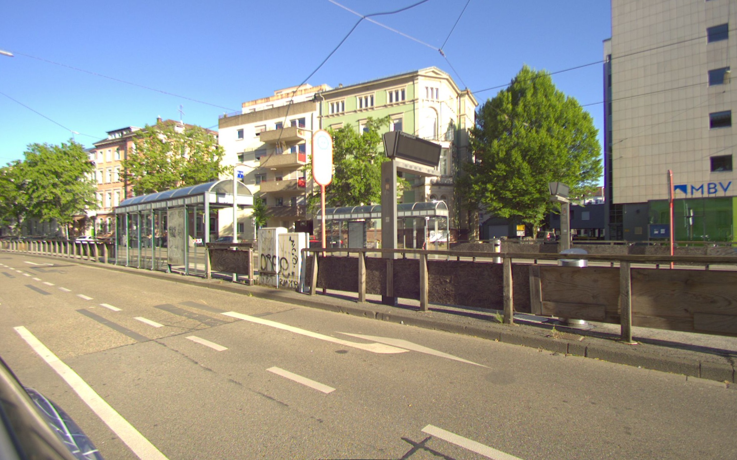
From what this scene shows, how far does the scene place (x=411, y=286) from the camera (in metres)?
6.63

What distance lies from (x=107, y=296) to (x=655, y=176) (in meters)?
38.4

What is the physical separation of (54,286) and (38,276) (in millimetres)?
3931

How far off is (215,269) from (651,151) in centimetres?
3600

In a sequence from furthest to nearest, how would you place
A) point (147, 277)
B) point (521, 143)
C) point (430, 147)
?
point (521, 143), point (147, 277), point (430, 147)

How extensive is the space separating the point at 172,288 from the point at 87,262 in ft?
40.9

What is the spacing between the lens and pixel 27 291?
10.5 m

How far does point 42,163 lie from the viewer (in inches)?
2099

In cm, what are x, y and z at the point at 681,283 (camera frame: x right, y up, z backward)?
(357, -60, -429)

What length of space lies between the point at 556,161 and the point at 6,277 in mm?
30795

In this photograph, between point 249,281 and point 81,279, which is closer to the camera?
point 249,281

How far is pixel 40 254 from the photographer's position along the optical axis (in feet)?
89.7

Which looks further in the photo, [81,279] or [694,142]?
[694,142]

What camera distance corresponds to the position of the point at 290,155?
40.6m

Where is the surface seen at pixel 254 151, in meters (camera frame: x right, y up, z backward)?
(-12.73, 8.89, -45.06)

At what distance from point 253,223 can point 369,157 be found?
520 inches

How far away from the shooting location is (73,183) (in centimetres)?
5437

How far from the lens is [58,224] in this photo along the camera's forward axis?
181 ft

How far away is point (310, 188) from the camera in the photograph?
41.2 metres

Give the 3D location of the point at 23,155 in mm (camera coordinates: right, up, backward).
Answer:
(-47629, 9937, -53717)

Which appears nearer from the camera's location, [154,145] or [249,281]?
[249,281]

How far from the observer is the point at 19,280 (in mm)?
13228

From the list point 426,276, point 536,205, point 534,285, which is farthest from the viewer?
point 536,205
